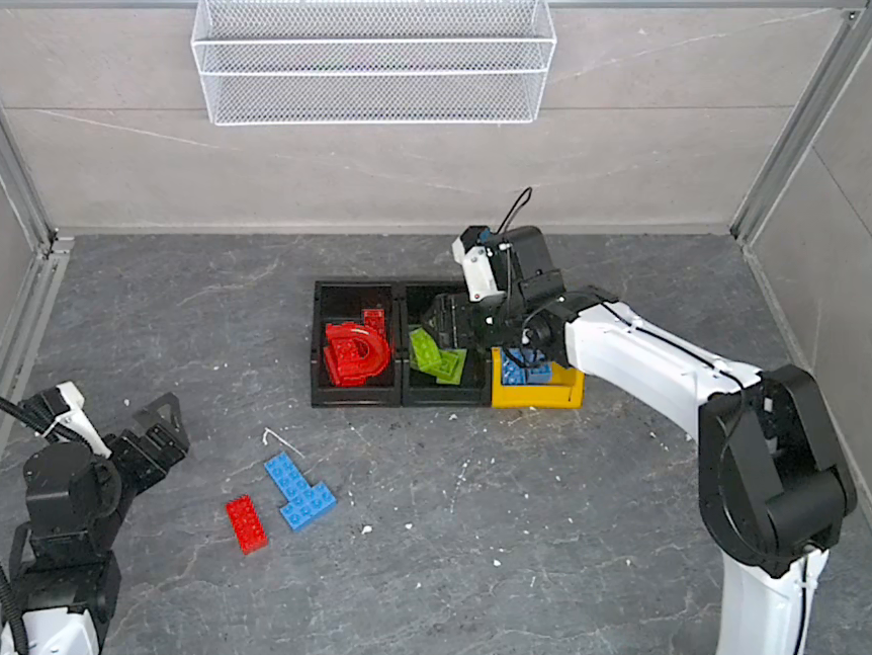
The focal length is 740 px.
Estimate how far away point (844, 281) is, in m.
1.054
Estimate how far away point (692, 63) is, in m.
1.029
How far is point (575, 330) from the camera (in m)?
0.689
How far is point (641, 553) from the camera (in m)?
0.890
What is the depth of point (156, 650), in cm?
82.2
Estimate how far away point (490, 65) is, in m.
0.901
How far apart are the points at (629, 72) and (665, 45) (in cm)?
5.7
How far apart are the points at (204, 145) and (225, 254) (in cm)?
18.0
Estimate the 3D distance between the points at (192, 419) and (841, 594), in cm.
82.7
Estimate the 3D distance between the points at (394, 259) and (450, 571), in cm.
50.2
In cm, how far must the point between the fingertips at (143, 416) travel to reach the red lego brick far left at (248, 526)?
18.8
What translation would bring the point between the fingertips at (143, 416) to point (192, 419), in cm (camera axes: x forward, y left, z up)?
16.4, -2.0, -3.1
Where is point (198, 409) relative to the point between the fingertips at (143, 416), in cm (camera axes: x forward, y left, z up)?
17.3, -2.6, -1.9
